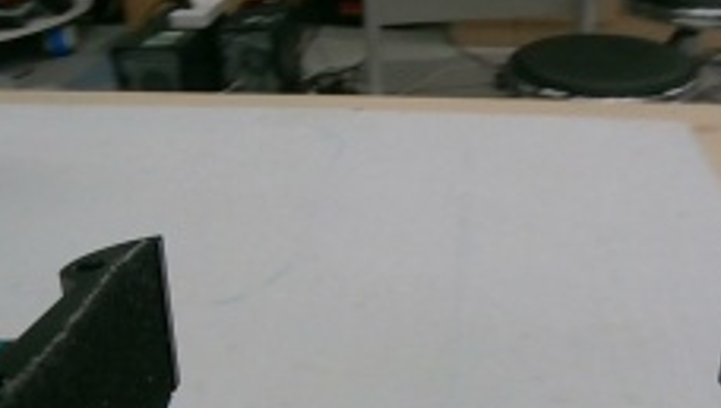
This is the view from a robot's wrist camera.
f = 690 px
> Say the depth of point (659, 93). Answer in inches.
44.8 in
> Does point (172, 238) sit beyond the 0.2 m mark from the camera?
yes
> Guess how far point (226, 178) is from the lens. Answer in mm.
368 mm
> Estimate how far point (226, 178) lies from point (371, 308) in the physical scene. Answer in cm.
13.8 cm
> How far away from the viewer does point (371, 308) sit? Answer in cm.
26.5 cm
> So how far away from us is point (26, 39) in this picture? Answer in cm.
297.7 cm
